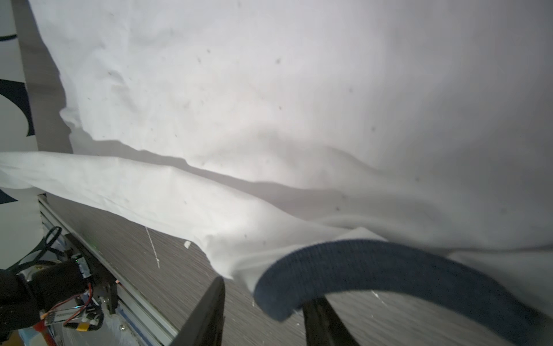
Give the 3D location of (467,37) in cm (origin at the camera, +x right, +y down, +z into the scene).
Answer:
(7.6, -4.9, 7.4)

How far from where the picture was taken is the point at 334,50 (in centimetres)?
9.4

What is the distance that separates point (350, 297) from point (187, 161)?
149 millimetres

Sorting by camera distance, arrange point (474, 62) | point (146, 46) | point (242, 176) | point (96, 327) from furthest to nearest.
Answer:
point (96, 327), point (146, 46), point (242, 176), point (474, 62)

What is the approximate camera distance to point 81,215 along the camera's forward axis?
367 millimetres

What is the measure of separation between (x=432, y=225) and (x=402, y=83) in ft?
0.204

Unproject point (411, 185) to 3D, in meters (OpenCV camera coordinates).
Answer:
(0.068, 0.005, 0.091)

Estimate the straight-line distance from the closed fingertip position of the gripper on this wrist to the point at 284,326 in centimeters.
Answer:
8.1

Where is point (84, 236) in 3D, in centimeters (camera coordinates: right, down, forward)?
(-35.2, 11.3, 37.4)

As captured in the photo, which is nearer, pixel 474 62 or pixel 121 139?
pixel 474 62

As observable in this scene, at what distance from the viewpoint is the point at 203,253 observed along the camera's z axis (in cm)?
18.3

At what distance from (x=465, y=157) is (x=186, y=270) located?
23.4cm

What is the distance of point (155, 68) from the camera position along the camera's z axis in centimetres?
16.6

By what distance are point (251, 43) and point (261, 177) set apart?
7.6cm

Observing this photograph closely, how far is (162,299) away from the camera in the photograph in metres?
0.247

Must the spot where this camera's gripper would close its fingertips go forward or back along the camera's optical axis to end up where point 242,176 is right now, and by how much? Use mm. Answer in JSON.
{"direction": "forward", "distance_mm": 40}

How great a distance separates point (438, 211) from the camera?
0.088 m

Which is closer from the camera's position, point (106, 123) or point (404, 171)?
point (404, 171)

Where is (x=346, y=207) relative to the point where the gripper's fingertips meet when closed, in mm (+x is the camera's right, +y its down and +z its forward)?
(45, -33, 13)

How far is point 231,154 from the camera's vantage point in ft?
0.445

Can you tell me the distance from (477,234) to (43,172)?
0.387 meters

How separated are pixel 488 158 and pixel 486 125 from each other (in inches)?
0.48

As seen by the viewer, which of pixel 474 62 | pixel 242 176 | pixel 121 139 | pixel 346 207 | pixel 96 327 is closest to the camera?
pixel 474 62

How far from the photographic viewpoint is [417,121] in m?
0.085

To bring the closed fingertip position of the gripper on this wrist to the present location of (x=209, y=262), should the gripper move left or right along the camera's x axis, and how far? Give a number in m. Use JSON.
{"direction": "left", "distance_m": 0.053}

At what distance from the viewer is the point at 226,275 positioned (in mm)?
160
